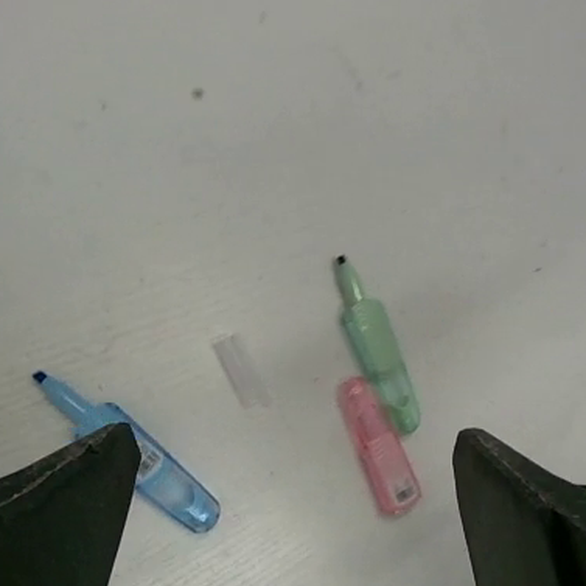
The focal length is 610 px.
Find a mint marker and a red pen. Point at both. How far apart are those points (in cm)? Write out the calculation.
Mint marker: pixel (366, 322), depth ≈ 36.9 cm
Red pen: pixel (394, 482), depth ≈ 36.3 cm
Difference across the image ≈ 9.7 cm
Depth difference = 36.9 − 36.3 = 0.6 cm
Distance = √(difference across the image² + depth difference²) = √(9.7² + 0.6²) = 9.7 cm
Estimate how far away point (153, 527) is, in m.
0.32
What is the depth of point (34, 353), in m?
0.30
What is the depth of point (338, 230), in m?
0.38
